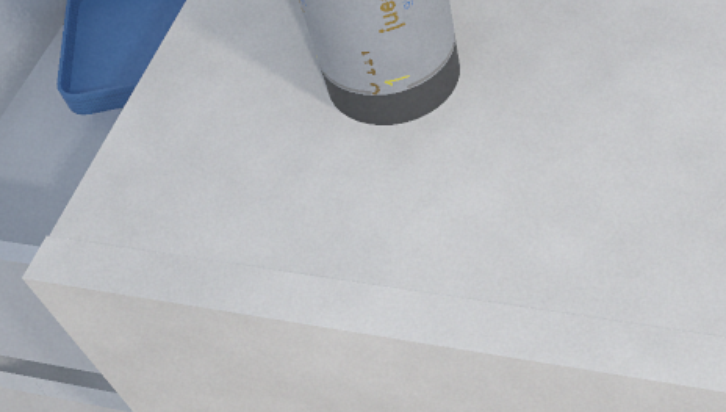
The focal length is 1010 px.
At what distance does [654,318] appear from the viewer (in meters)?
0.280

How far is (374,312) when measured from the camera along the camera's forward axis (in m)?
0.299

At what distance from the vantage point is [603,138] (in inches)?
12.72

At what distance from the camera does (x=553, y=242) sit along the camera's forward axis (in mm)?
302

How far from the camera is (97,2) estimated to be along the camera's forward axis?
2.024ft

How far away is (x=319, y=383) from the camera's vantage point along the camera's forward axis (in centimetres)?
33.3

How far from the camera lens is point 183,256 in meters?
0.327

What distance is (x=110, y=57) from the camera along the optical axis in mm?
584

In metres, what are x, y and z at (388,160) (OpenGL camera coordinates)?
(0.009, 0.015, -0.335)

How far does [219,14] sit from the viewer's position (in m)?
0.396
